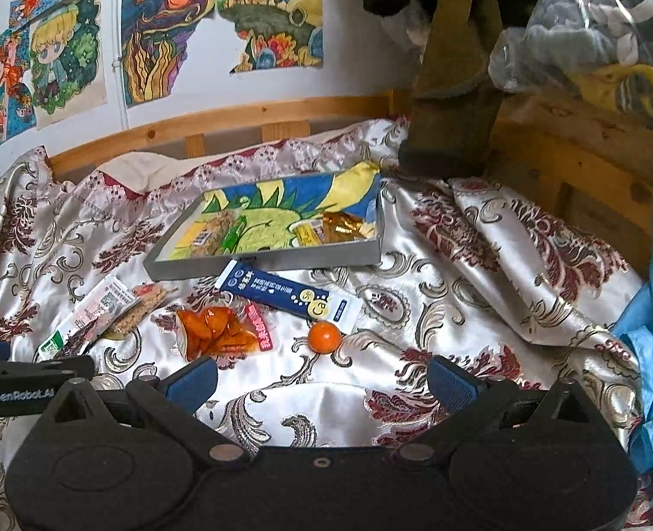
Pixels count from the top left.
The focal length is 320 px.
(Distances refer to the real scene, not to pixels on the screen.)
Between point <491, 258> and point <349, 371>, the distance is 21.9cm.
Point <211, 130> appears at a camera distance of 70.6cm.
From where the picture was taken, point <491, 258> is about 35.8cm away.
